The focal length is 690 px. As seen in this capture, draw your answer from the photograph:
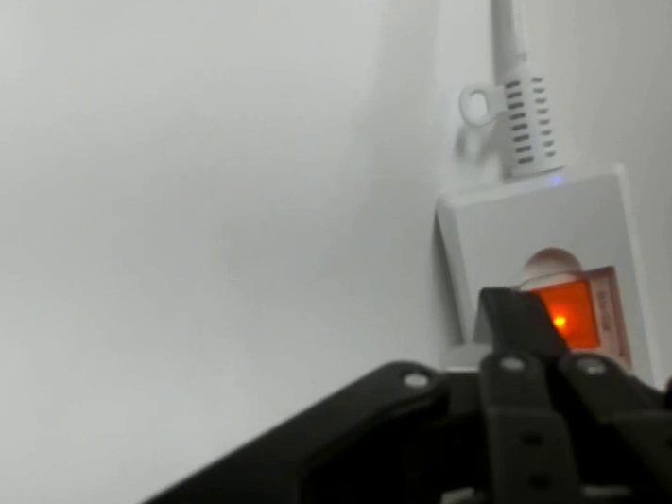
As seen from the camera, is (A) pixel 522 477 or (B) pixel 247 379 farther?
(B) pixel 247 379

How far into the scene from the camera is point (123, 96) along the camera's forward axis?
0.733 ft

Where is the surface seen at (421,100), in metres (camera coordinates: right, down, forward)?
(0.026, -0.047, 0.213)

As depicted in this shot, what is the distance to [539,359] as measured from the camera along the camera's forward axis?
5.18 inches

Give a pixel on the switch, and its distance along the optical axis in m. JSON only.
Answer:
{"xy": [576, 312], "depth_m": 0.179}

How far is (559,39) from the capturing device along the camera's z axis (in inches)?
8.18

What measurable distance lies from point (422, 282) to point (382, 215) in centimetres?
2.5

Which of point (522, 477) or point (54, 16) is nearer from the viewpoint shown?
point (522, 477)

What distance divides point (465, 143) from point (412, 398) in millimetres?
118

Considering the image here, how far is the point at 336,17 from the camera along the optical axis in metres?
0.214

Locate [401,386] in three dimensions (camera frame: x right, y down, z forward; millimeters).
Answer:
(11, 23, 117)

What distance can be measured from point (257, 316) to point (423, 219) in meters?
0.062

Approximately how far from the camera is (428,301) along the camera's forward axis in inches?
8.64

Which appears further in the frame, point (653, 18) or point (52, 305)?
point (52, 305)

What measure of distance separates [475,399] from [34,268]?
0.166 meters

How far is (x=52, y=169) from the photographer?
0.228 m

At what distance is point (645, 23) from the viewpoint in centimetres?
20.4

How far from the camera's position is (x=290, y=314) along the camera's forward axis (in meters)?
0.225
